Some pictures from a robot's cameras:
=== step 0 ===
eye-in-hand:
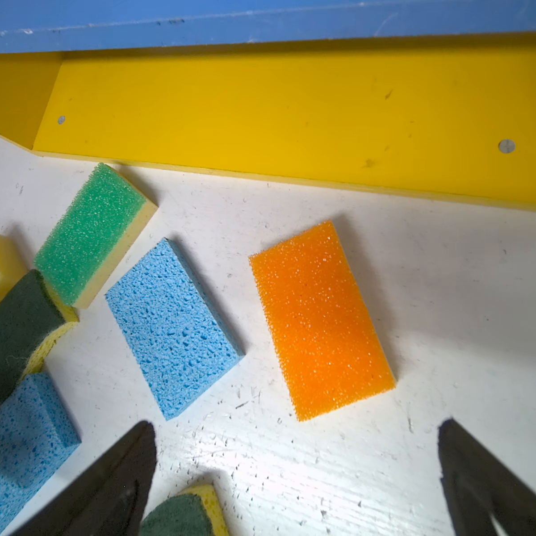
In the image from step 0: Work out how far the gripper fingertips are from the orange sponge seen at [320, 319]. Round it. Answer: ~12 centimeters.
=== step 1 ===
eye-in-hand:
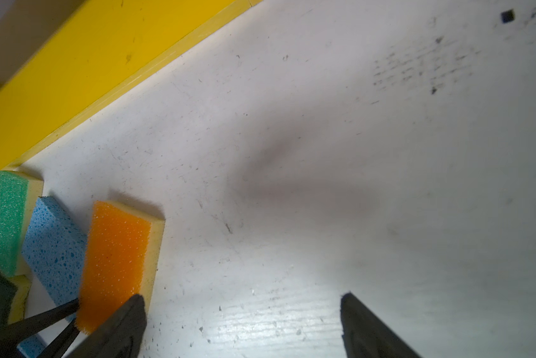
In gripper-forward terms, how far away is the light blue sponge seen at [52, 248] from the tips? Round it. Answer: ~12 centimeters.
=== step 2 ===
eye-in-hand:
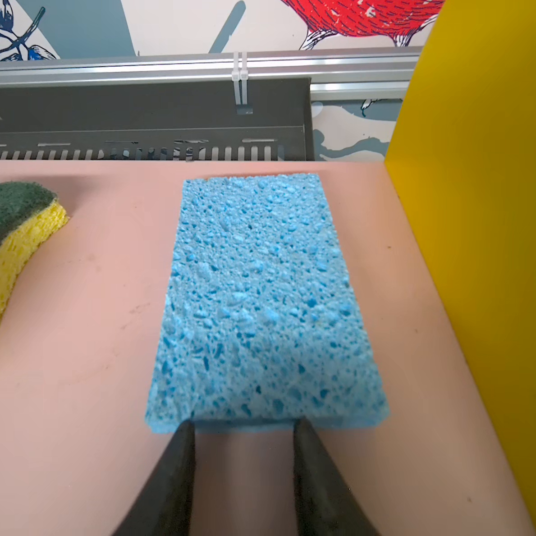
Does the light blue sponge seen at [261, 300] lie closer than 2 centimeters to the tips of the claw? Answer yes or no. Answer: No.
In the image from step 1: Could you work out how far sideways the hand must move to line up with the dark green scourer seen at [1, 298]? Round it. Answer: Left: 30 centimeters.
